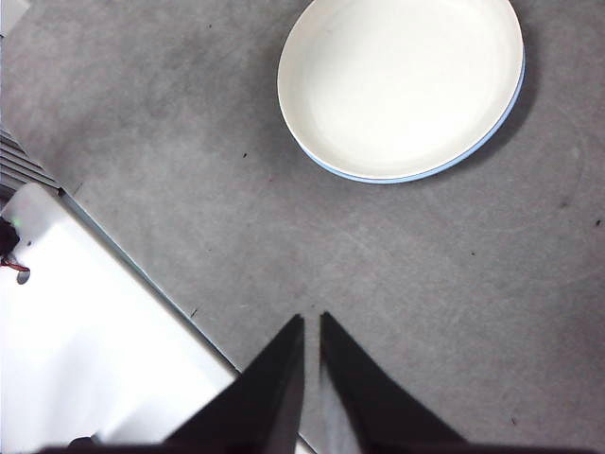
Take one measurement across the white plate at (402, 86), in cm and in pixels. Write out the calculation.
Real span ≈ 19.8 cm
Edges: (278, 92), (519, 92)
Apparent span = 519 − 278 = 241 px
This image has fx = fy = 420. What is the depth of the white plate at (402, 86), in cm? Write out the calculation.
Depth = focal length × real span ÷ apparent span = 420 × 19.8 ÷ 241 = 34.5 cm
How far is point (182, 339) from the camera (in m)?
0.379
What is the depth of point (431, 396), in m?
0.303
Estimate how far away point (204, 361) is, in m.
0.366
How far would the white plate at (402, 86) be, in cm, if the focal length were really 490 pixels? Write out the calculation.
Depth = focal length × real span ÷ apparent span = 490 × 19.8 ÷ 241 = 40.3 cm
